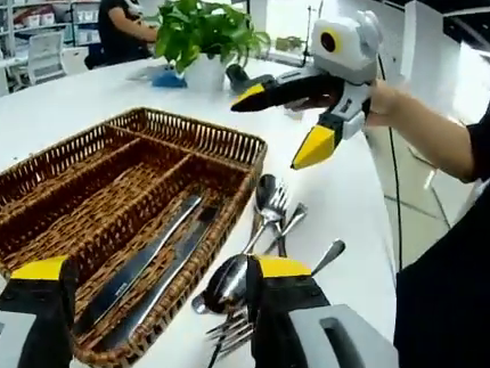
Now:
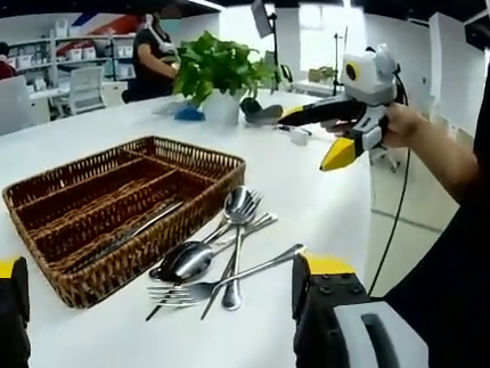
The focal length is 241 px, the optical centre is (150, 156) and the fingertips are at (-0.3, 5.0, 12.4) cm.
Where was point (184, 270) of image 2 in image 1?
[229, 291]
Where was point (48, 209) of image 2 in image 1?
[29, 222]
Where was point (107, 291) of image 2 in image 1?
[149, 342]
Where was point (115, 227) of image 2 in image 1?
[128, 241]
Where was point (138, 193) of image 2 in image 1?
[153, 191]
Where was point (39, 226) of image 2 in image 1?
[20, 247]
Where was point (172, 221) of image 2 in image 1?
[218, 235]
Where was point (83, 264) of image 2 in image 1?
[105, 312]
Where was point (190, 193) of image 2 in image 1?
[210, 183]
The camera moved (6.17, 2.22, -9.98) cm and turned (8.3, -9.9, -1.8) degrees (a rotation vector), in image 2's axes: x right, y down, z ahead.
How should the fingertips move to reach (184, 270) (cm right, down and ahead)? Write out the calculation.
Match in image 1: (229, 291)
Lens distortion: too large to triangulate
Estimated depth ≈ 24.2 cm
Right of the camera ≈ 3.7 cm
Down from the camera ≈ 12.5 cm
From the fingertips = (right, down, depth) − fingertips = (3.7, 12.5, 24.2) − (-0.3, 5.0, 12.4) = (4.0, 7.5, 11.8) cm
Would closing now pinch that exact spot? no
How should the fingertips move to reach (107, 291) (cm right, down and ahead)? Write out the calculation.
Match in image 1: (149, 342)
Lens distortion: too large to triangulate
Estimated depth ≈ 21.9 cm
Right of the camera ≈ -4.4 cm
Down from the camera ≈ 13.9 cm
From the fingertips = (right, down, depth) − fingertips = (-4.4, 13.9, 21.9) − (-0.3, 5.0, 12.4) = (-4.1, 8.9, 9.5) cm
Would closing now pinch that exact spot? no
